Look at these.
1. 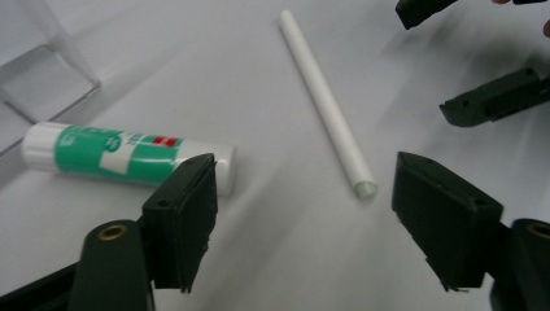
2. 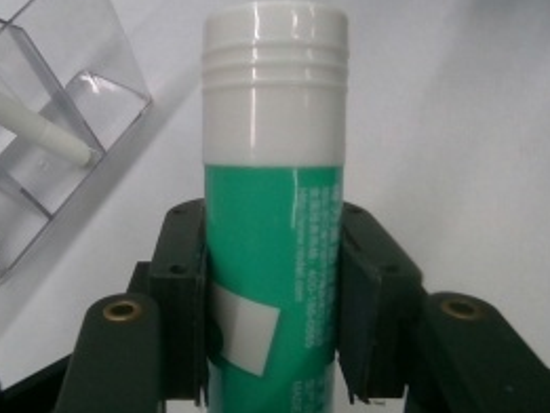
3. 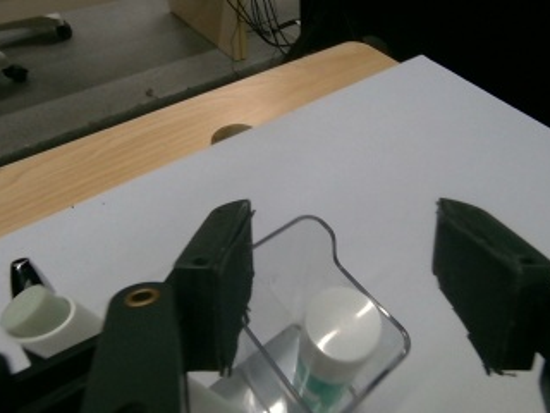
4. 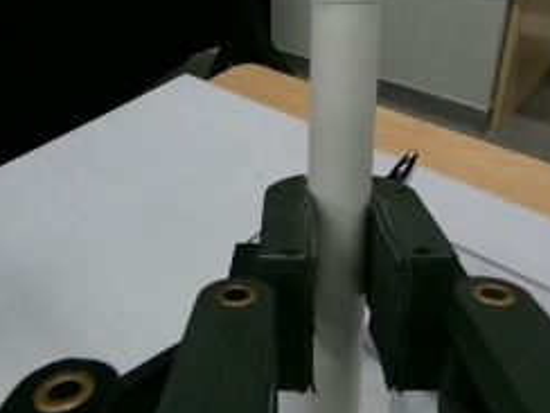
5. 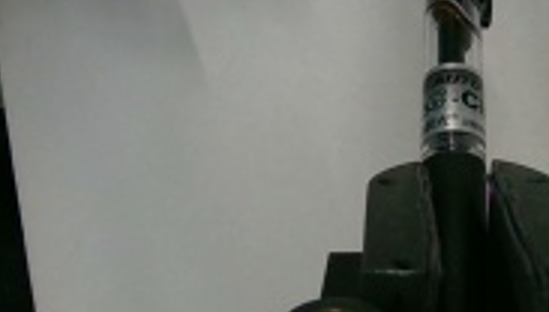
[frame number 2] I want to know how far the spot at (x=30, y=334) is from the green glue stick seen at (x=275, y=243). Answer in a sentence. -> The distance from the spot at (x=30, y=334) to the green glue stick seen at (x=275, y=243) is 15.4 centimetres.
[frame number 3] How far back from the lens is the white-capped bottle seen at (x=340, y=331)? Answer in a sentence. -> Measured from the camera, the white-capped bottle seen at (x=340, y=331) is 12.2 centimetres away.
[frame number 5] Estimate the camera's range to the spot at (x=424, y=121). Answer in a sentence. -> The camera's distance to the spot at (x=424, y=121) comes out to 9.6 centimetres.
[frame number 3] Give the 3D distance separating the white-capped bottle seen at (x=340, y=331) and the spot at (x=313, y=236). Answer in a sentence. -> The white-capped bottle seen at (x=340, y=331) and the spot at (x=313, y=236) are 3.9 centimetres apart.
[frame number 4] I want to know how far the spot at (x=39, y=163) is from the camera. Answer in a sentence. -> The camera's distance to the spot at (x=39, y=163) comes out to 48.2 centimetres.
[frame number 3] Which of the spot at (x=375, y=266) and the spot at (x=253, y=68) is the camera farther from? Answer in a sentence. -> As for the spot at (x=375, y=266) and the spot at (x=253, y=68), the farther away is the spot at (x=253, y=68).
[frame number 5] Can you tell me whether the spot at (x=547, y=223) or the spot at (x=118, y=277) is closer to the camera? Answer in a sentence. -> Between the spot at (x=118, y=277) and the spot at (x=547, y=223), the nearer to the camera turns out to be the spot at (x=547, y=223).
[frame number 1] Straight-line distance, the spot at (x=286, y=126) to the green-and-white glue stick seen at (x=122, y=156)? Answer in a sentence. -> The actual distance between the spot at (x=286, y=126) and the green-and-white glue stick seen at (x=122, y=156) is close to 9.1 centimetres.
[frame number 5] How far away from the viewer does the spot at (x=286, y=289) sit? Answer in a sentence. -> The camera depth at the spot at (x=286, y=289) is 17.8 centimetres.
